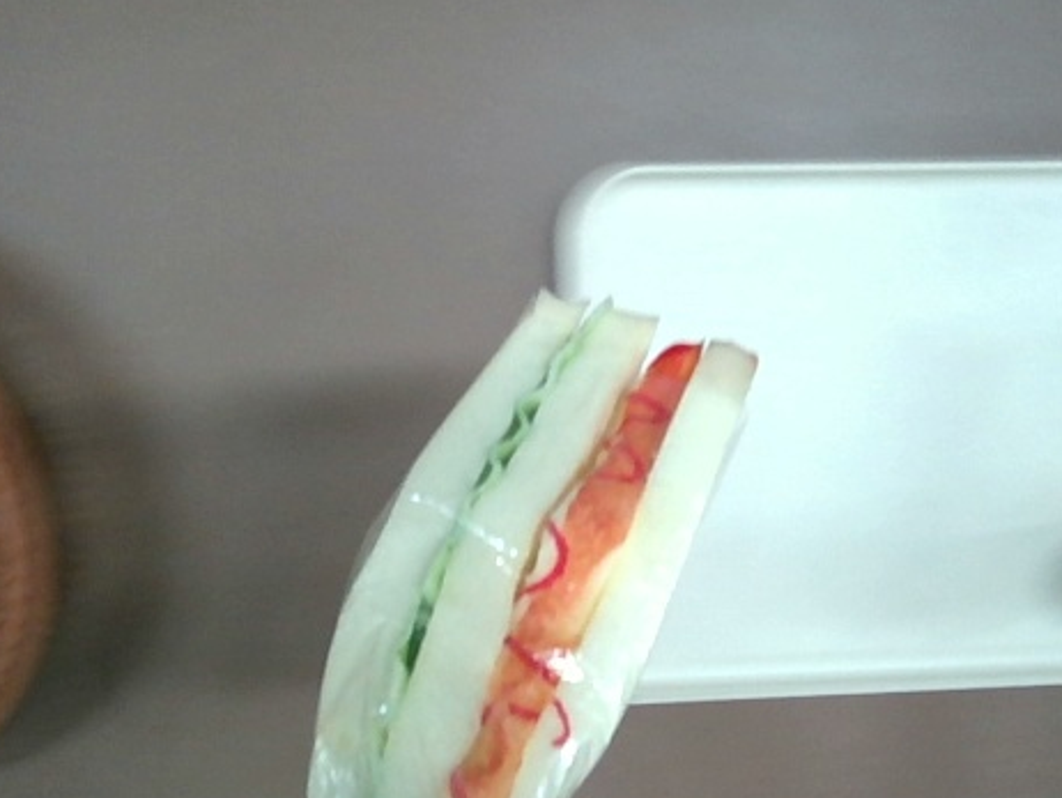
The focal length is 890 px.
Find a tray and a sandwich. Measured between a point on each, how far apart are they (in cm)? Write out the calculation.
Tray: pixel (927, 410), depth ≈ 43.9 cm
Sandwich: pixel (522, 615), depth ≈ 13.5 cm
Gap in the image plane ≈ 19.3 cm
Depth gap = 43.9 − 13.5 = 30.4 cm
Distance = √(gap in the image plane² + depth gap²) = √(19.3² + 30.4²) = 36.0 cm
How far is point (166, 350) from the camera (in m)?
0.42
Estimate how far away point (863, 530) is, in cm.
45.4
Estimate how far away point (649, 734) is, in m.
0.48
